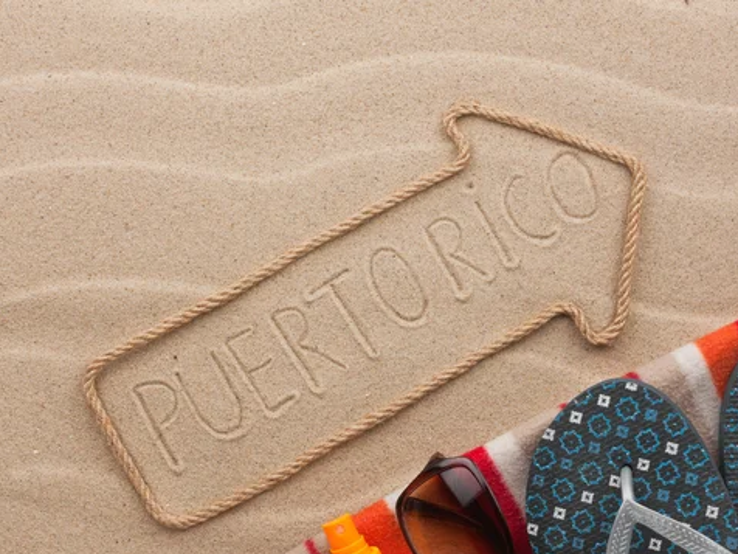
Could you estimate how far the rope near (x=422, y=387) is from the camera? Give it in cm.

69.2 cm.

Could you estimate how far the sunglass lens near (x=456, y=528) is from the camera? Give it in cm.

65.1 cm.

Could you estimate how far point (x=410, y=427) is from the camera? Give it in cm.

69.5 cm.

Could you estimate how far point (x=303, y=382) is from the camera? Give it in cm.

69.9 cm.

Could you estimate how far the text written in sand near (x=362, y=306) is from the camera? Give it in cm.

70.3 cm.

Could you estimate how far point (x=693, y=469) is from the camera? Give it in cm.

66.4 cm.

